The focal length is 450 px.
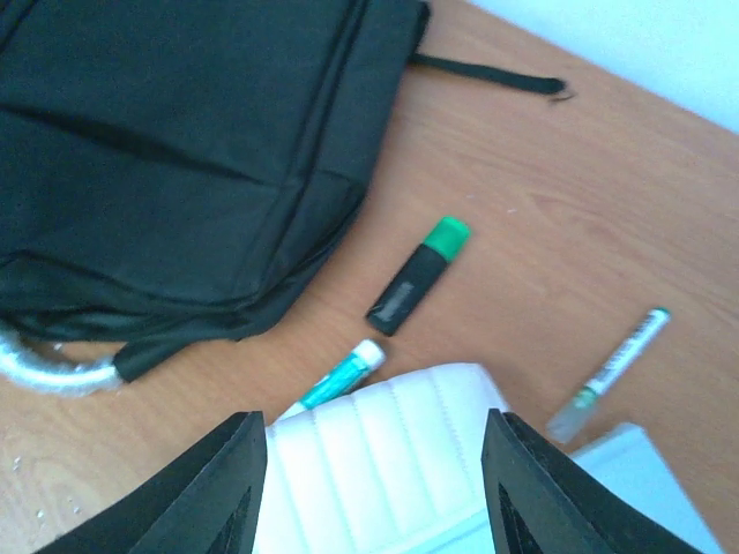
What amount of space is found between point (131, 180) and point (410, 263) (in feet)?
0.674

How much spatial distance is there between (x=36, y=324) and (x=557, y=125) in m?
0.443

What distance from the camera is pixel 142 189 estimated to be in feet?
1.016

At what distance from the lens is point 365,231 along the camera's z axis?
14.11 inches

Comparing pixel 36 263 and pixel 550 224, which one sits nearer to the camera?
pixel 36 263

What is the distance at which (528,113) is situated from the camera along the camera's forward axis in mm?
424

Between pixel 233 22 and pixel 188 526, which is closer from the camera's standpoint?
pixel 188 526

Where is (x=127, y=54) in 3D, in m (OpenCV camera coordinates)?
(-0.188, -0.172, 0.347)

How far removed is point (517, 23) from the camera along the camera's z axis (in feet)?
1.637

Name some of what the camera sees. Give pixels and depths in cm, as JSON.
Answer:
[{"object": "pouch", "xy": [381, 463], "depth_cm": 24.3}, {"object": "teal pen", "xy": [341, 374], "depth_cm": 29.0}]

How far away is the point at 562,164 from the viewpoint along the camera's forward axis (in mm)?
399

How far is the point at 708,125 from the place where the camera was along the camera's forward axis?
431mm

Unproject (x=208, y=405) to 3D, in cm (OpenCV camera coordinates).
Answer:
(-10.6, 8.5, 29.4)

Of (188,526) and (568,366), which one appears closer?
(188,526)

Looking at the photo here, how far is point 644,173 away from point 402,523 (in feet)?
1.171

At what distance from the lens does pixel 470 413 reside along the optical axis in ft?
0.823

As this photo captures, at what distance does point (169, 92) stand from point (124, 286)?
15.4 cm

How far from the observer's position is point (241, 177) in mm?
315
